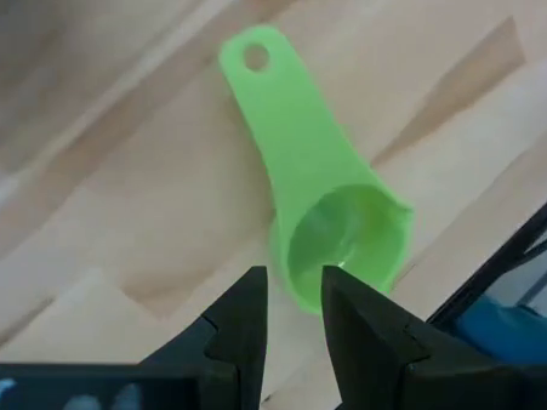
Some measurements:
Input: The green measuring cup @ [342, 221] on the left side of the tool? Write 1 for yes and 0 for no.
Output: 0
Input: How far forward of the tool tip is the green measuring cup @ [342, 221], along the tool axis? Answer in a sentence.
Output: The forward distance from the fingertips along the gripper's axis to the green measuring cup @ [342, 221] is 9.4 cm.
